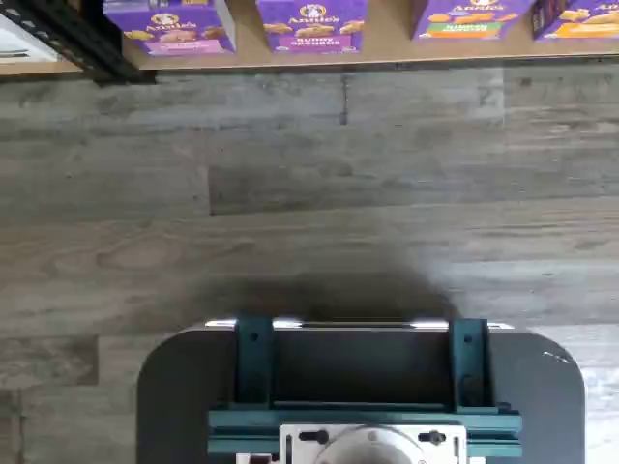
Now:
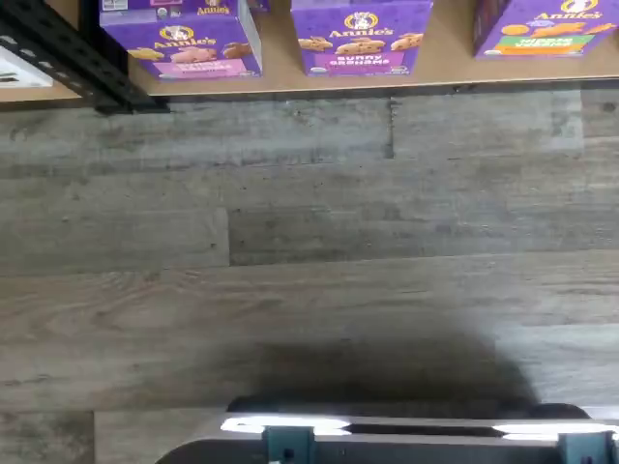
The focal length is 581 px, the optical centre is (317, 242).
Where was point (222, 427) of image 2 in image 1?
[205, 325]
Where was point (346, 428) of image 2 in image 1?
[300, 325]
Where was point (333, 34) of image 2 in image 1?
[291, 20]
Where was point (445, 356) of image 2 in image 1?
[388, 288]
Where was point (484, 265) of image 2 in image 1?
[421, 213]
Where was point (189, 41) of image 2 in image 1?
[174, 25]
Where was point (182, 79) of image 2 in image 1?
[168, 56]
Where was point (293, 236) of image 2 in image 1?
[263, 190]
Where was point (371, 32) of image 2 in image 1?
[322, 19]
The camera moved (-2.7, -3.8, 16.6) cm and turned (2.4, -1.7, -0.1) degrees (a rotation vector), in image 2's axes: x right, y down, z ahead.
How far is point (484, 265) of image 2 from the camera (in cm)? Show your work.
Match in image 1: (421, 213)
Lens distortion: small
Corrected for the turn = (421, 213) rotated by (-2.4, 1.7, 0.1) degrees = (439, 237)
Shift in x = 439 - 484 = -45 px
Pixels from centre = 439 - 317 = 122 px
Depth = (focal length * move right - pixels from centre * move ahead) / shift = (581 * (-2.7) - 122 * 16.6) / (-45) = (-1568.7 - 2025.2) / (-45) = -3593.9 / (-45) = 79.9 cm
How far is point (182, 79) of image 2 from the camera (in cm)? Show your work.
Match in image 1: (168, 56)
Lens distortion: small
Corrected for the turn = (168, 56) rotated by (-2.4, 1.7, 0.1) degrees = (188, 83)
Shift in x = 188 - 182 = 6 px, too small to triangulate
Estimated depth: about 76.9 cm
